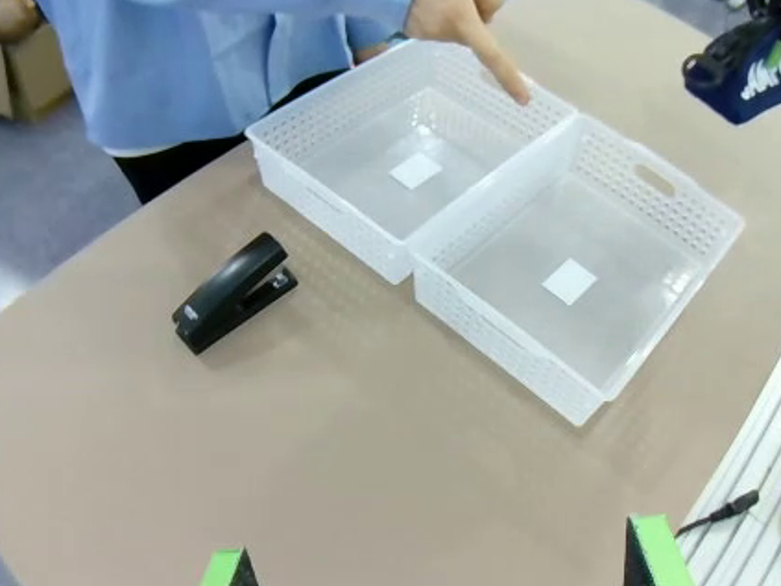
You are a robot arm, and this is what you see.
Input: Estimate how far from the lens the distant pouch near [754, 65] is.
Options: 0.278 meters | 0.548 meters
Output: 0.548 meters
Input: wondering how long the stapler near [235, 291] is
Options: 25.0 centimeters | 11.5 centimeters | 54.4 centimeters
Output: 11.5 centimeters
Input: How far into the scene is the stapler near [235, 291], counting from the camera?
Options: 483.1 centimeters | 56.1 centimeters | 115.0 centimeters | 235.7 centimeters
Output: 56.1 centimeters
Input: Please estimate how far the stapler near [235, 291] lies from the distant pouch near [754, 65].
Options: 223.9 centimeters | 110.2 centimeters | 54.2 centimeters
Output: 54.2 centimeters
